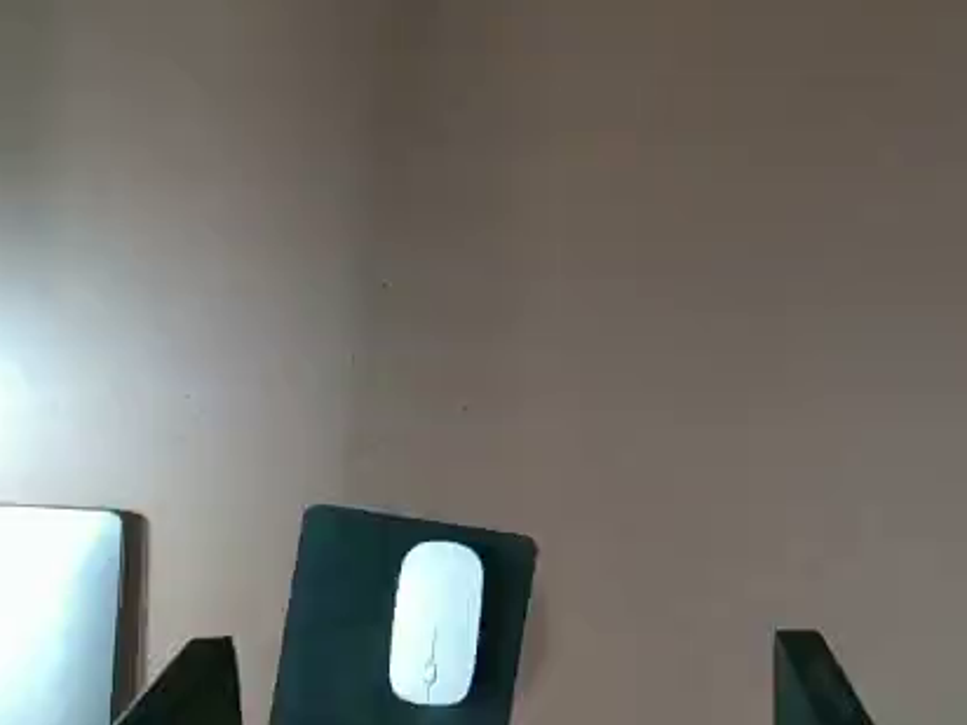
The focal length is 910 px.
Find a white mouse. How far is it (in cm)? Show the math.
Pixel: (437, 599)
Edges: (427, 705), (444, 542)
Span in the image = sqrt((444 - 427)^2 + (705 - 542)^2) = 164 px
True span ≈ 11.1 cm
Depth = focal length * true span / span in the image = 910 * 11.1 / 164 = 61.6 cm
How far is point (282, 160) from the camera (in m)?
0.631
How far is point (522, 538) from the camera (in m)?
0.637
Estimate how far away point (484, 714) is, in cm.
63.4
